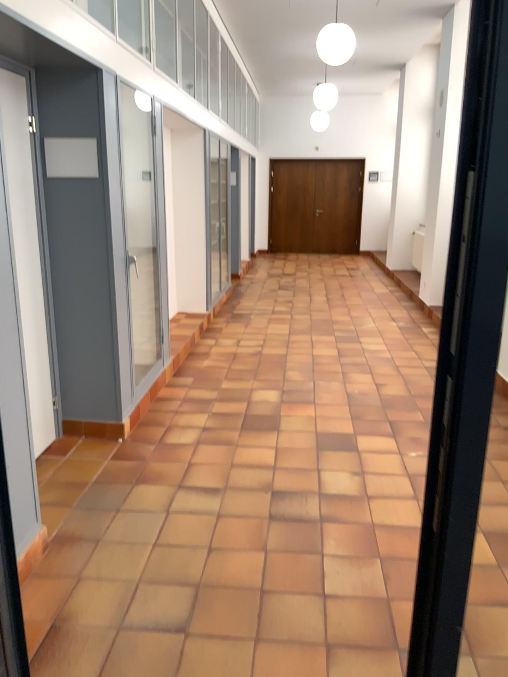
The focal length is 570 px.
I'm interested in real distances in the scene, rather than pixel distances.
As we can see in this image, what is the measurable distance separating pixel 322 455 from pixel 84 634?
1753 mm

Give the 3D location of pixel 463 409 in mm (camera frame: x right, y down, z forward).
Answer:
(376, 141, 1013)

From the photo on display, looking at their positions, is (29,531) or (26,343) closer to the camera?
(29,531)

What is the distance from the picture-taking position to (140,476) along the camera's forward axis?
312cm

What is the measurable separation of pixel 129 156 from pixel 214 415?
6.31ft

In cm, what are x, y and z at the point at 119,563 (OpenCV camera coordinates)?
(-57, 98, 239)

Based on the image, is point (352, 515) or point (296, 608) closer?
point (296, 608)

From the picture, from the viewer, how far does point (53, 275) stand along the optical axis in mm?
3398

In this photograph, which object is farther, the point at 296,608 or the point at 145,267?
the point at 145,267

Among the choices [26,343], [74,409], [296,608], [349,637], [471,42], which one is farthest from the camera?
[74,409]

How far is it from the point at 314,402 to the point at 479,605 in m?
2.15

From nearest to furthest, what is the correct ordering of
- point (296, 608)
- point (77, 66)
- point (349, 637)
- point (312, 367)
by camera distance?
1. point (349, 637)
2. point (296, 608)
3. point (77, 66)
4. point (312, 367)

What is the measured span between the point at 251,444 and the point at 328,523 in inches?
36.5

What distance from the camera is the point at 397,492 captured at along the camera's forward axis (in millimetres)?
2986

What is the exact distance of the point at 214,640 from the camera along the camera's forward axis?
6.56 ft

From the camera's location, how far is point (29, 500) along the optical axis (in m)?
1.75

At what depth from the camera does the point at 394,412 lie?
160 inches

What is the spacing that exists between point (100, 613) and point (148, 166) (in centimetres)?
323

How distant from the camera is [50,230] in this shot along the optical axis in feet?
10.9

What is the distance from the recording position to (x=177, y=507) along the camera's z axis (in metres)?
2.82

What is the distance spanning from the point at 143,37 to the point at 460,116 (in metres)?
4.04

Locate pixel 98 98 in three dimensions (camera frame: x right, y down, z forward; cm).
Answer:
(-85, -127, 309)

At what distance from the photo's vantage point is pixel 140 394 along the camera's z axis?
4.27 meters
